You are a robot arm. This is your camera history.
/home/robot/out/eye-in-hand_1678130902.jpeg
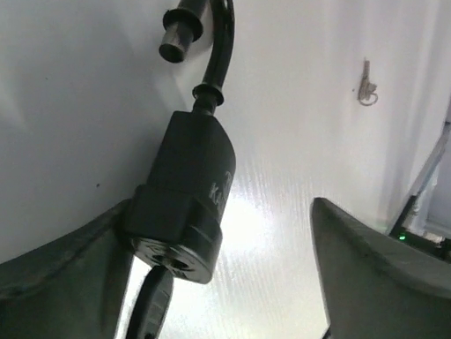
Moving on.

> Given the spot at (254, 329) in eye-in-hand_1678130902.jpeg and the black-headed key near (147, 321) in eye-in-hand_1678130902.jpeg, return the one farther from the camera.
the spot at (254, 329) in eye-in-hand_1678130902.jpeg
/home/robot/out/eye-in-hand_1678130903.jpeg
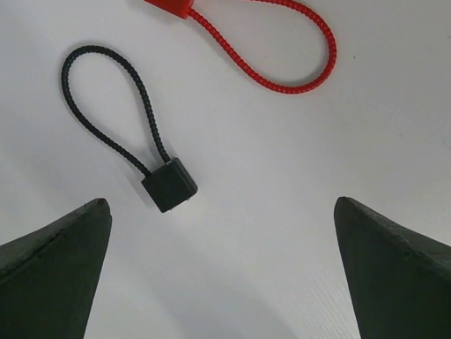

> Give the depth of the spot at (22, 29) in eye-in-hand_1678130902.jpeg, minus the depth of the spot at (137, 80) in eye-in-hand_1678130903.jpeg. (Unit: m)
-0.183 meters
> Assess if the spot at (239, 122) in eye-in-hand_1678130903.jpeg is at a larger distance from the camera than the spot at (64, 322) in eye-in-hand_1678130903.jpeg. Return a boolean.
true
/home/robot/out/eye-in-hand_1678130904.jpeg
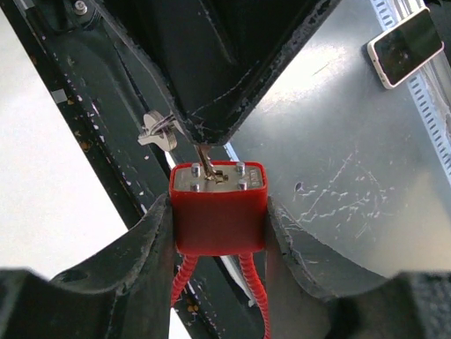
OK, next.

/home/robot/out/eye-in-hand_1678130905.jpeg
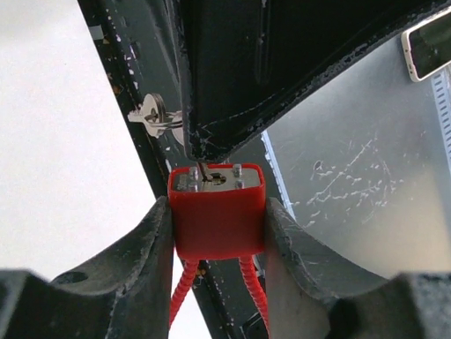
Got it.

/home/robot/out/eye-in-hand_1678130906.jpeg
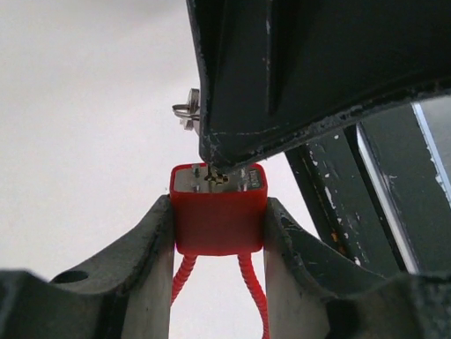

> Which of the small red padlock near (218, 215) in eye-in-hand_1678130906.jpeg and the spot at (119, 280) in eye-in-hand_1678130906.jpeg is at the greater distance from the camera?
the small red padlock near (218, 215) in eye-in-hand_1678130906.jpeg
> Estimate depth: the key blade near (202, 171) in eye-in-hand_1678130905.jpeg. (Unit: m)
approximately 0.132 meters
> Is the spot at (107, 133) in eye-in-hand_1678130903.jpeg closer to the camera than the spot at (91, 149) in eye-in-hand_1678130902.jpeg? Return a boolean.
false
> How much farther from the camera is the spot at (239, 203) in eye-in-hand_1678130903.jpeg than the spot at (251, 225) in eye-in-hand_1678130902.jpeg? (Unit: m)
0.077 meters
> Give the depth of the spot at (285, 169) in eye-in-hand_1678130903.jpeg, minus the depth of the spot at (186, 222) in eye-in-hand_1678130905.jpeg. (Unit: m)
0.172 meters
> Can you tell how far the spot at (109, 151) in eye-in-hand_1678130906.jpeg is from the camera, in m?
approximately 0.337 meters
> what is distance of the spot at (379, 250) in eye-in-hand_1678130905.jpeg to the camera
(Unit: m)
approximately 0.568 meters
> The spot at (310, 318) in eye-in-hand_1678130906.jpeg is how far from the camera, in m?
approximately 0.064 meters
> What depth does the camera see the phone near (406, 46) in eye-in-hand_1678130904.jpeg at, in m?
approximately 0.594 meters
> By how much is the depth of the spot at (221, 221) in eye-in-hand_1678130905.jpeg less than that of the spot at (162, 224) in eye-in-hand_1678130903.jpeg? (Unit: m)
0.198 meters
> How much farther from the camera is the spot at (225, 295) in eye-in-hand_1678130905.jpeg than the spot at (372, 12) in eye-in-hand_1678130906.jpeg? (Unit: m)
0.372 meters
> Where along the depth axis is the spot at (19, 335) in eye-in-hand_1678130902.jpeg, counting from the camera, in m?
approximately 0.068 meters
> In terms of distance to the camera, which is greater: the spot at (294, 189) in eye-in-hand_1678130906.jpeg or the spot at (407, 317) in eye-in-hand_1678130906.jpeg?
the spot at (294, 189) in eye-in-hand_1678130906.jpeg
